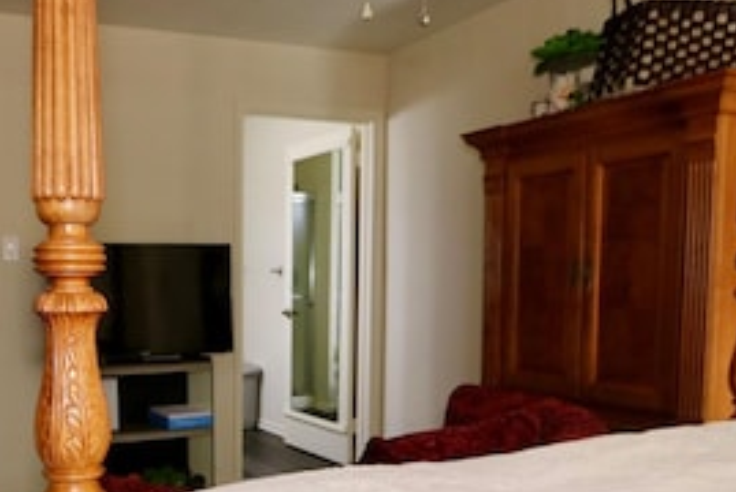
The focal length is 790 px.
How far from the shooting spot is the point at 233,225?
13.8 ft

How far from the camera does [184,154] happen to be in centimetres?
411

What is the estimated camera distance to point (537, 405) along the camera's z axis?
8.81 ft

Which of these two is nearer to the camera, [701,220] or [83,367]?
[83,367]

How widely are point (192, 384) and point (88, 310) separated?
3.13 m

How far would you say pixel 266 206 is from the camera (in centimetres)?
579

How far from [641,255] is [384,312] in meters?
2.01

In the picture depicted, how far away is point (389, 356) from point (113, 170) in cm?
188

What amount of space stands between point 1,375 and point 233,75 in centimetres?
199

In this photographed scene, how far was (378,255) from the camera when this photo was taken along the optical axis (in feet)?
15.3

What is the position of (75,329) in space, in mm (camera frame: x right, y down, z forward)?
(-410, 115, 1044)

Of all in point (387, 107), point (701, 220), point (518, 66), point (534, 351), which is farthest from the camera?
point (387, 107)

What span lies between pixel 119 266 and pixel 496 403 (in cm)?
184

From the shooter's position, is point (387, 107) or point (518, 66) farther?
point (387, 107)

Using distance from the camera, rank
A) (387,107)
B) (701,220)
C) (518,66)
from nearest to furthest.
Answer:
1. (701,220)
2. (518,66)
3. (387,107)

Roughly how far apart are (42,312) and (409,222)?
11.7ft

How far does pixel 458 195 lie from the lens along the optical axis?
13.9 ft

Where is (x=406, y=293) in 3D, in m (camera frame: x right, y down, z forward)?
(0.18, 0.28, 4.52)

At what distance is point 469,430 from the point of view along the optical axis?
2.45 metres

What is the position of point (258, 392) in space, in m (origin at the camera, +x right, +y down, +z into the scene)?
(-0.82, 1.09, 5.72)

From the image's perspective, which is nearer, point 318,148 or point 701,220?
point 701,220

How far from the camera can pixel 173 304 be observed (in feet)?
12.5

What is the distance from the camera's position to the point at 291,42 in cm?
441
